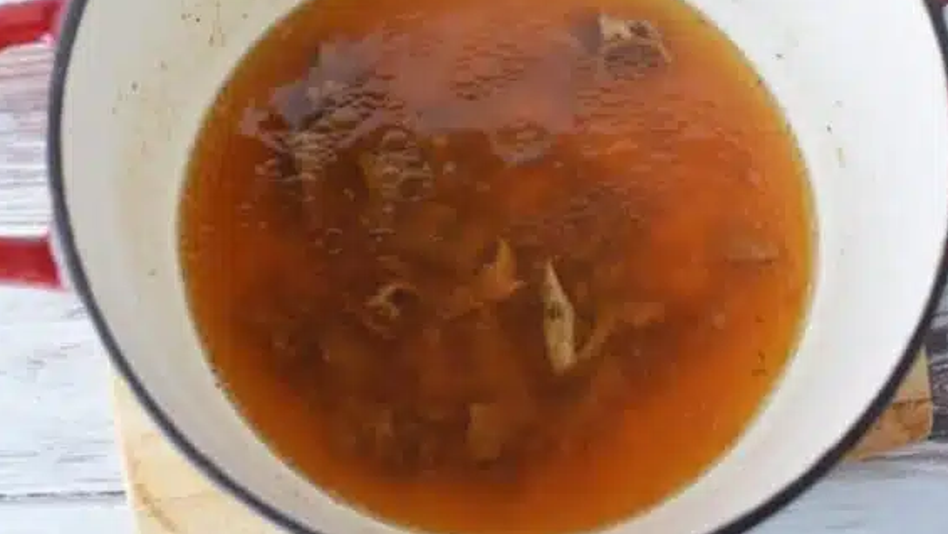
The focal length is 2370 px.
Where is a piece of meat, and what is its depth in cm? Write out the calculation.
Position in the image: (557, 321)
Edge pixels: (547, 262), (564, 371)
Size in pixels = √((564 − 547)² + (371 − 262)²) = 110 px
Physical size ≈ 3.7 cm
Distance = focal length × physical size ÷ size in pixels = 2370 × 3.7 ÷ 110 = 79.7 cm
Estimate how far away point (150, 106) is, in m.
0.813
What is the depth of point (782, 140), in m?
0.842
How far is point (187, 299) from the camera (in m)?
0.799
